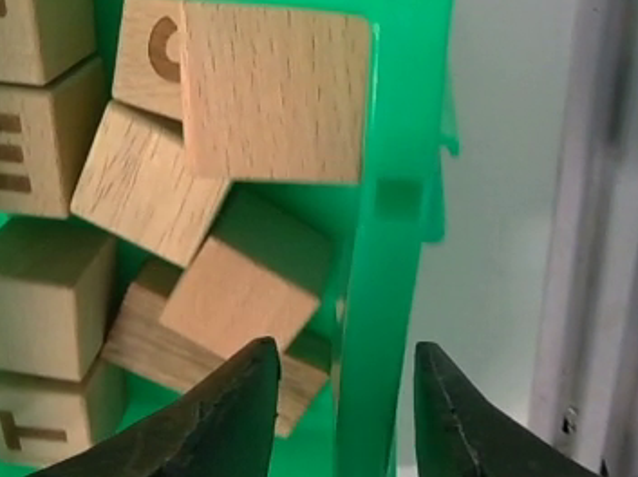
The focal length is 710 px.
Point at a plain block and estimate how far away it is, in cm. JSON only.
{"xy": [140, 190], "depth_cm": 15.5}
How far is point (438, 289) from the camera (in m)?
0.201
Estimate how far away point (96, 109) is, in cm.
16.4
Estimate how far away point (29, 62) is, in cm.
14.2
